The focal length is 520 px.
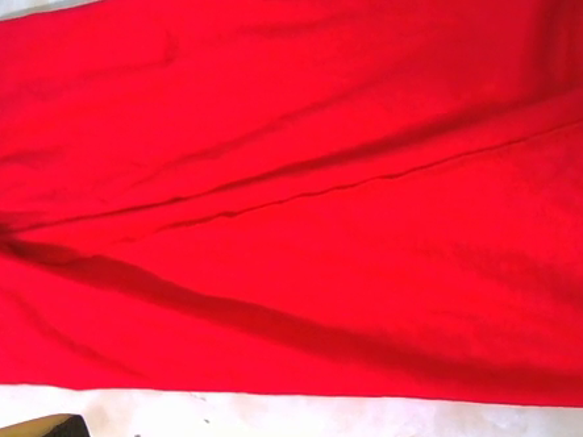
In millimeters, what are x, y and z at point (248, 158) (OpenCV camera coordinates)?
(-21, -30, 266)

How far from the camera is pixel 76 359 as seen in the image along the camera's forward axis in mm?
313

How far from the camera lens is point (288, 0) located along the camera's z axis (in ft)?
0.868

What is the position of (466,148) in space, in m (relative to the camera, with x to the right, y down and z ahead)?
(0.075, -0.030, 0.216)

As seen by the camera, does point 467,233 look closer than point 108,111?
Yes

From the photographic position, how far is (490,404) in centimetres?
21.7

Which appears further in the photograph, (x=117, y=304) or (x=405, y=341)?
(x=117, y=304)

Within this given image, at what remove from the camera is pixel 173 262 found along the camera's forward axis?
28.5cm

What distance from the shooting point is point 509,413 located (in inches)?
8.37

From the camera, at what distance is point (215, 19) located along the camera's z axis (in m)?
0.283

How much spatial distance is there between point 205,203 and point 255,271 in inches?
1.78

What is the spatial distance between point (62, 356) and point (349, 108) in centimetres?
22.3

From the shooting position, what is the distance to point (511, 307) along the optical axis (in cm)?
20.9

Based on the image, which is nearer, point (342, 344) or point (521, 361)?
point (521, 361)

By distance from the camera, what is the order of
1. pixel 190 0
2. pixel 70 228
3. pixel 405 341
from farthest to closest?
1. pixel 70 228
2. pixel 190 0
3. pixel 405 341

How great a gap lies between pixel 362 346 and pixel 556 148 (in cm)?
12.0

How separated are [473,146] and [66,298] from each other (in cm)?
24.3

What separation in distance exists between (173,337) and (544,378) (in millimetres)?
186

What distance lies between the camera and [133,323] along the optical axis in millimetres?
294

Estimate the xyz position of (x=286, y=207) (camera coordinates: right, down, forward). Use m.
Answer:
(-0.002, -0.005, 0.255)

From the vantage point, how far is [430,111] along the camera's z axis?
0.750 feet

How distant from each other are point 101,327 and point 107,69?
14.8 cm

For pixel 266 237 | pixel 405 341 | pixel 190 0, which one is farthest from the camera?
pixel 190 0
